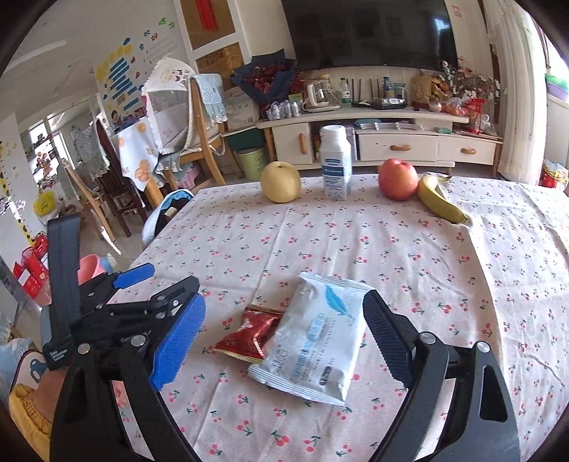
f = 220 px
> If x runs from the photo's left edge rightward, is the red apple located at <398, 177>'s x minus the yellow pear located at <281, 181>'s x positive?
Yes
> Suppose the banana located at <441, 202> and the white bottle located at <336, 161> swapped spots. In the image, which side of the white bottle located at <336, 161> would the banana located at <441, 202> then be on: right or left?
Left
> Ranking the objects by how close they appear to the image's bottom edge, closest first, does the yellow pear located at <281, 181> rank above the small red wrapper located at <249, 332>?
No
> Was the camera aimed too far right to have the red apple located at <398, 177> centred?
No
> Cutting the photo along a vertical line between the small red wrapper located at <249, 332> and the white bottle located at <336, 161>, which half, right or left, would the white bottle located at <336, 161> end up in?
Right
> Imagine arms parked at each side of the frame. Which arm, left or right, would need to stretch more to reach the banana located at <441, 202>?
Left
